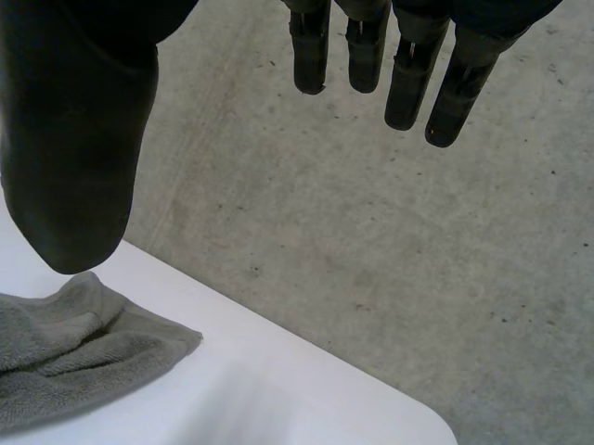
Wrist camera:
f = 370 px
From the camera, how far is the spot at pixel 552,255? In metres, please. 0.609
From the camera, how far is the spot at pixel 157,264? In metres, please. 0.701
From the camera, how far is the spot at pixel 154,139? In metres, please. 0.693
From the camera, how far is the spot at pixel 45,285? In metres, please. 0.532
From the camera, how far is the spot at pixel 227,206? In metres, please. 0.686
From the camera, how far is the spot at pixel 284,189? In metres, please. 0.665
